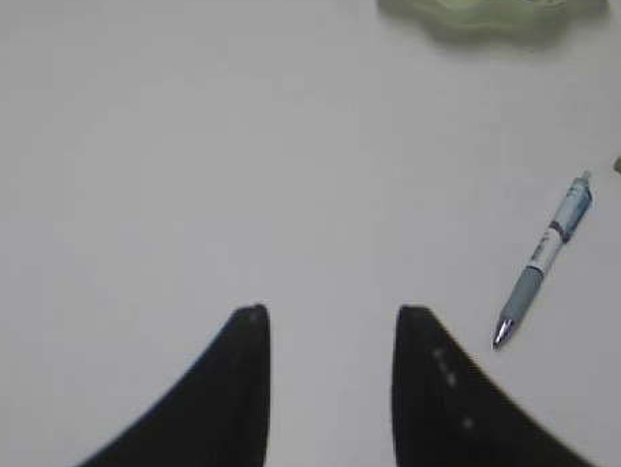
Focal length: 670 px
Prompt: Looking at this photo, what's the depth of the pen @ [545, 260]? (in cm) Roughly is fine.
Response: I'd estimate 41 cm.

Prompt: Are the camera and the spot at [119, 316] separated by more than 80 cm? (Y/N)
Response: N.

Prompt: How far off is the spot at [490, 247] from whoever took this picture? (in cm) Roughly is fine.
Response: I'd say 42 cm.

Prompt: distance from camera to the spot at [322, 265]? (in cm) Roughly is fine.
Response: The camera is 42 cm from the spot at [322, 265].

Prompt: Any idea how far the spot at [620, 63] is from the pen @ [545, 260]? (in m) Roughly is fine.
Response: The distance is about 0.21 m.

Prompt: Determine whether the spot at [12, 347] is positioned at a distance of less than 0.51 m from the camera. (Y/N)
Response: Y.

